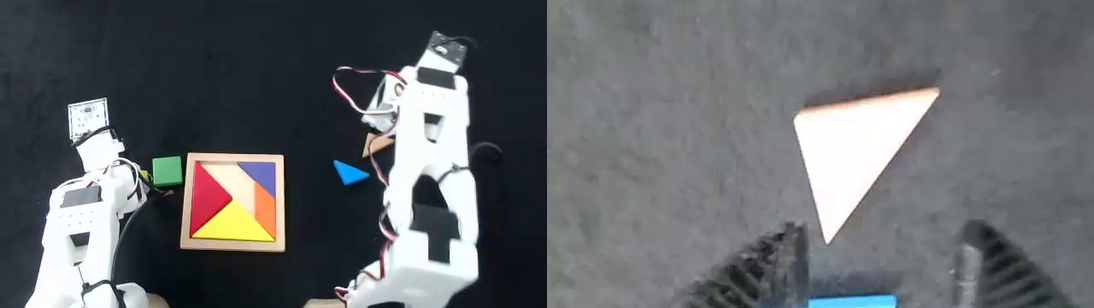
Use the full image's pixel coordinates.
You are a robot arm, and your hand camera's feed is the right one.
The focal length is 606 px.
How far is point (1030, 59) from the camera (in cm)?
14.3
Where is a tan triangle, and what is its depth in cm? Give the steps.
Location: (853, 147)
Opposite edges: (806, 108), (885, 167)
Span in the image = √((885 − 806)² + (167 − 108)²) = 99 px
Actual span ≈ 2.4 cm
Distance = focal length × actual span / span in the image = 606 × 2.4 / 99 = 14.7 cm
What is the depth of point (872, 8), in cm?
14.3
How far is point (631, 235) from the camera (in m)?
0.172
